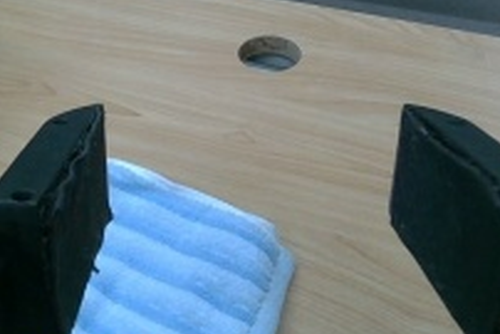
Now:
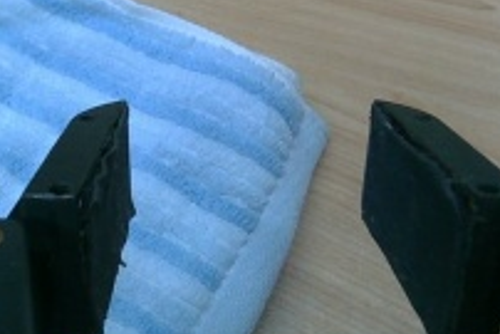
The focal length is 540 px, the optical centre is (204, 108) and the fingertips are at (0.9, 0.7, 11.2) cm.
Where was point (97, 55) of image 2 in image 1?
[150, 216]
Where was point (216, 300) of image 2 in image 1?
out of view
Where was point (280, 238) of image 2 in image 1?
[270, 328]
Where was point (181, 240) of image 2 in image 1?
[212, 331]
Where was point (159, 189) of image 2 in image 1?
[196, 300]
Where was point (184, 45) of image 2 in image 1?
[204, 210]
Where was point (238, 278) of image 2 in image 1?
out of view
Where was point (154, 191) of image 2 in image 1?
[193, 301]
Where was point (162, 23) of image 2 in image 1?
[189, 195]
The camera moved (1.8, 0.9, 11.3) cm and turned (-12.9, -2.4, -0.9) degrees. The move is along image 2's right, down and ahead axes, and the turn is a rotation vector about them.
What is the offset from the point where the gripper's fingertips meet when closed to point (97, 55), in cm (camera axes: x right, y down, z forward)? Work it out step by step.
Same point in image 1: (150, 216)
Lens distortion: small
Corrected for the turn = (150, 216) rotated by (12.9, 2.4, 0.9) degrees = (173, 92)
Parallax in x = 173 - 97 = 76 px
Pixels from centre = 173 - 204 = -31 px
Depth = (focal length × move right - pixels from centre × move ahead) / parallax = (540 × 1.8 - (-31) × 11.3) / 76 = (972 - (-350.3)) / 76 = 1322.3 / 76 = 17.4 cm
Right of the camera = (x - centre x) × depth / focal length = (97 - 204) × 17.4 / 540 = -3.4 cm
Down from the camera = (y - centre y) × depth / focal length = (55 - 108) × 17.4 / 540 = -1.7 cm
Offset = (right, down, depth) - fingertips = (-3.4, -1.7, 17.4) - (0.9, 0.7, 11.2) = (-4.3, -2.4, 6.2) cm
Would closing now pinch that exact spot? no
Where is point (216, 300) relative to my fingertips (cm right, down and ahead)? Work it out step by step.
Same point in image 1: out of view, so can't triangulate
Depth by eye ≈ 13.0 cm
Right of the camera = (x - centre x) × depth / focal length = (216 - 204) × 13.0 / 540 = 0.3 cm
Down from the camera = (y - centre y) × depth / focal length = (300 - 108) × 13.0 / 540 = 4.6 cm
Offset = (right, down, depth) - fingertips = (0.3, 4.6, 13.0) - (0.9, 0.7, 11.2) = (-0.6, 3.9, 1.8) cm
Would closing now pinch that exact spot? no
